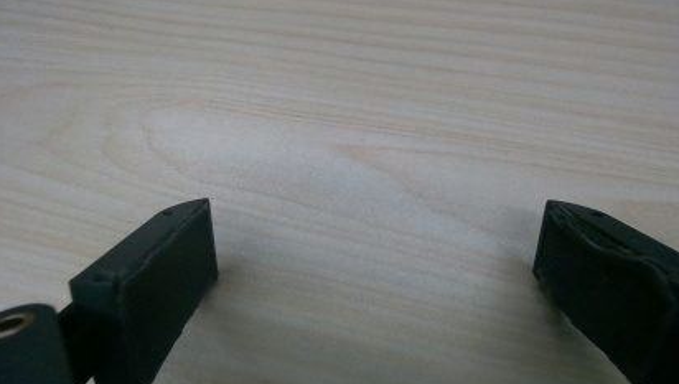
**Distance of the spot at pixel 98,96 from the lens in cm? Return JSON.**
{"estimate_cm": 13.3}

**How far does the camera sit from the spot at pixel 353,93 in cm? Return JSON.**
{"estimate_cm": 13.2}

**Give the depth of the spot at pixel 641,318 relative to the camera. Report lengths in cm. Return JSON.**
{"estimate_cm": 6.0}

